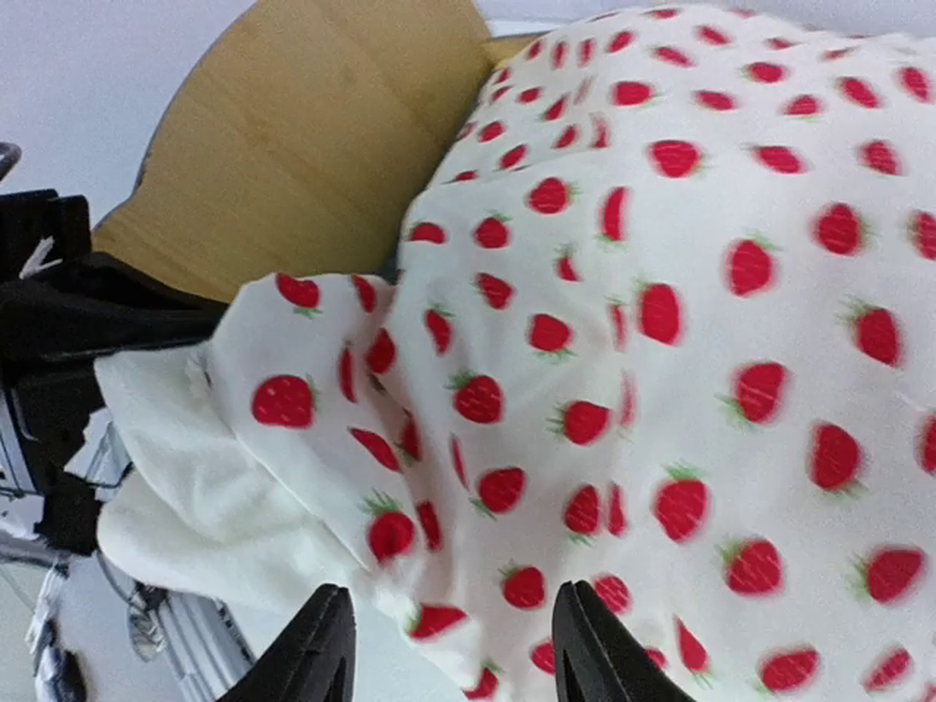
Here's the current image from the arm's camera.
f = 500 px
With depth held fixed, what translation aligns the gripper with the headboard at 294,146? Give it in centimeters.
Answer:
9.2 cm left, 7.7 cm up
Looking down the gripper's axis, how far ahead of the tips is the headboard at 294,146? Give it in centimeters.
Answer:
23.3 cm
